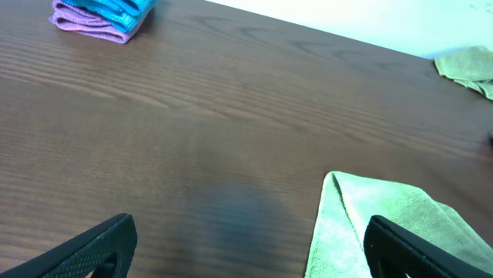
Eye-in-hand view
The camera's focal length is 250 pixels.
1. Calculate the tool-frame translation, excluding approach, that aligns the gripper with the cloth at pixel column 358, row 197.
Right: 126 mm / down: 113 mm.
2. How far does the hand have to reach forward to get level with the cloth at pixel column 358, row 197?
~157 mm.
